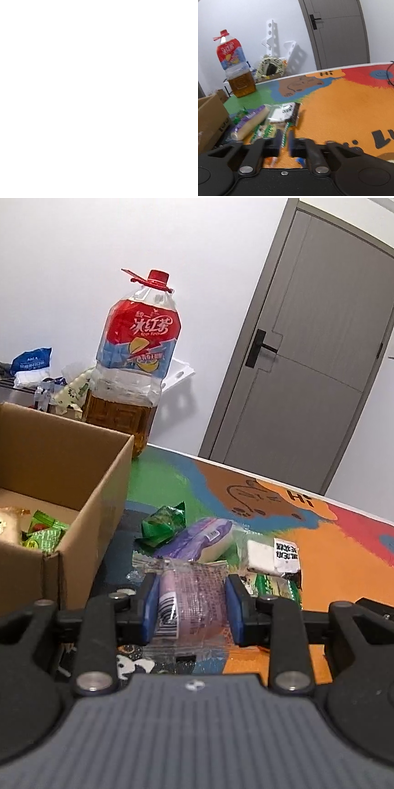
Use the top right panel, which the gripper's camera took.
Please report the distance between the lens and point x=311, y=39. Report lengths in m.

approx. 1.697 m

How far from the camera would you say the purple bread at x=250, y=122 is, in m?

approx. 0.282 m

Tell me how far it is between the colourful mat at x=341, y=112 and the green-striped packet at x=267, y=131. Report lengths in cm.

approx. 16.5 cm

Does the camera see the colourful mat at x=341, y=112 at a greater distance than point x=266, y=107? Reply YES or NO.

NO

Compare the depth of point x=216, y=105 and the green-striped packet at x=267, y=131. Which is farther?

point x=216, y=105

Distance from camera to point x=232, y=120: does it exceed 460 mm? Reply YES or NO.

NO

